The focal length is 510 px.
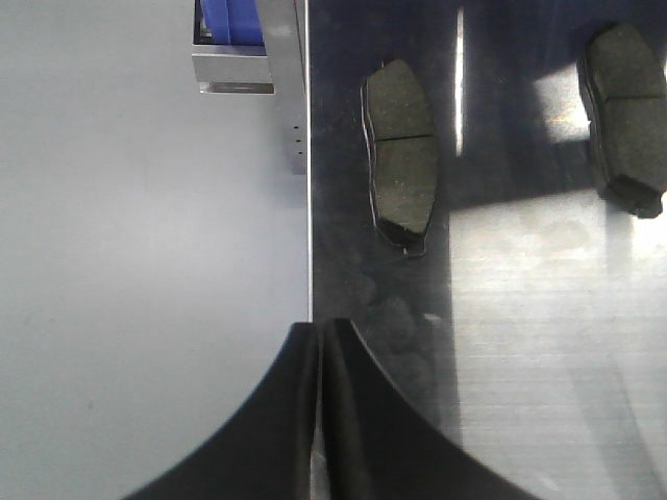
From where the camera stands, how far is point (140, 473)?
3.117 feet

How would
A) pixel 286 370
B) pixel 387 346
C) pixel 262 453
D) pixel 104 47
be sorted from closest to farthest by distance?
pixel 262 453
pixel 286 370
pixel 387 346
pixel 104 47

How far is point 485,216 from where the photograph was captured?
26.0 centimetres

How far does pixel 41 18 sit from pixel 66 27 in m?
0.074

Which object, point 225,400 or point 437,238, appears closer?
point 437,238

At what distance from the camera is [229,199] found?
3.546 ft

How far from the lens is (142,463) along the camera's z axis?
948mm

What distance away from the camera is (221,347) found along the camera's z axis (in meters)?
1.005

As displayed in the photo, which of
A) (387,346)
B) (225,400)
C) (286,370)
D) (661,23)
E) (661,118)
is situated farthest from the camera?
(225,400)

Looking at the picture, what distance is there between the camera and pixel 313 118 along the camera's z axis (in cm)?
28.9

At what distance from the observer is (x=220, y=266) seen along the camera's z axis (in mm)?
1046

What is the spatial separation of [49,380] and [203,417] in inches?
12.31

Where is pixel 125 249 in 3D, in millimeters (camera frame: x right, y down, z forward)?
(-406, 43, 1066)

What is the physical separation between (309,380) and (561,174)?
0.730 ft

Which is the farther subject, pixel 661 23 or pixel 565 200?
pixel 661 23

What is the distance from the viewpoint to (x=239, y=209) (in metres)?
1.075

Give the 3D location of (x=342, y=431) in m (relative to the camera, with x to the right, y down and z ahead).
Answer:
(0.003, 0.031, 0.078)

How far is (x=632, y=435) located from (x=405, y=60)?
221 millimetres

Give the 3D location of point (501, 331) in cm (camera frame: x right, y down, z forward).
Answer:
(8.7, 5.0, 24.8)

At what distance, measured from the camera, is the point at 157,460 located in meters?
0.957

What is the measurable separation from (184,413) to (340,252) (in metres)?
0.828

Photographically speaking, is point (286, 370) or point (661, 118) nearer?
point (286, 370)

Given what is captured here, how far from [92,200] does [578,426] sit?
1.062 m
